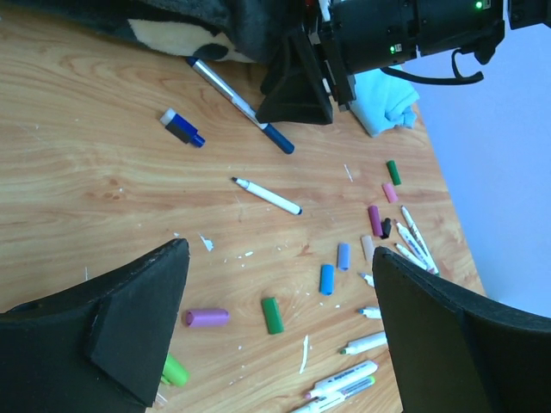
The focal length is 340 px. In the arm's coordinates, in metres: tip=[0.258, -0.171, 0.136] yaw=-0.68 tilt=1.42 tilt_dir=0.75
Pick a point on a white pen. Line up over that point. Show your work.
White pen: pixel (247, 185)
Spot straight below the gripper: (159, 299)
Gap right in the picture ≈ 0.061 m
Gap up in the picture ≈ 0.116 m
Picture right, in the arm's axes = (cos(yaw), sin(yaw)) = (cos(-0.68), sin(-0.68)) = (0.778, -0.629)
Picture up, in the arm's axes = (-sin(yaw), cos(yaw)) = (0.629, 0.778)
Move = gap right × picture right + gap up × picture up = 0.061 × (0.778, -0.629) + 0.116 × (0.629, 0.778) = (0.120, 0.052) m
Goal = tip + move = (0.258, -0.171) + (0.120, 0.052) = (0.378, -0.119) m
Distance to move = √(0.120² + 0.052²) = 0.131 m
Lined up before moving (within 0.02 m)? 0.131 ≥ 0.02, so no
